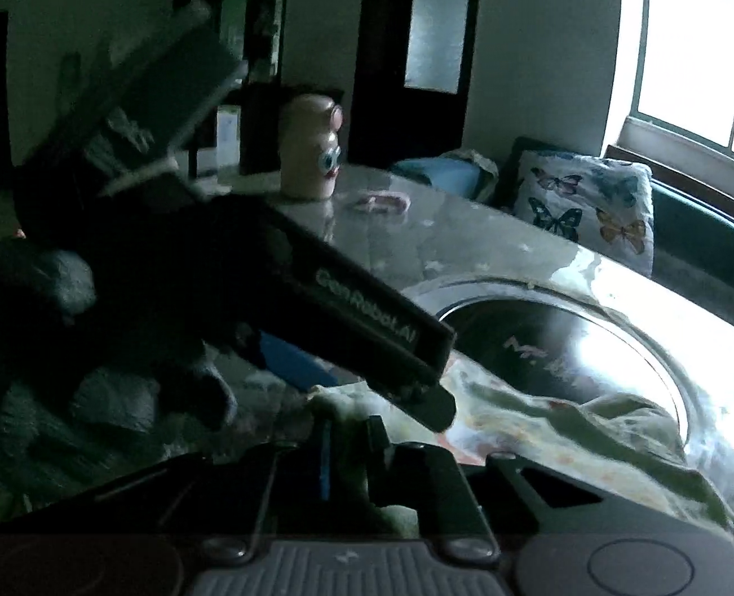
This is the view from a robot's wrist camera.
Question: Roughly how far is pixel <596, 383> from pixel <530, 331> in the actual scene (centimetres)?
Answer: 8 cm

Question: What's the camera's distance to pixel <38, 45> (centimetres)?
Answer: 264 cm

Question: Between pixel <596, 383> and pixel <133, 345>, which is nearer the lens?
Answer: Pixel <133, 345>

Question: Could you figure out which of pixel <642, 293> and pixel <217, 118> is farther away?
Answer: Pixel <217, 118>

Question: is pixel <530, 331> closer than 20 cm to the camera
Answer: No

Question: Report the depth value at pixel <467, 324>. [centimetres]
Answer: 37 cm

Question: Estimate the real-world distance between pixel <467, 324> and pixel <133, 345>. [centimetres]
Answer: 30 cm

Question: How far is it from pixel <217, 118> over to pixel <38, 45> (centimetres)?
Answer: 225 cm

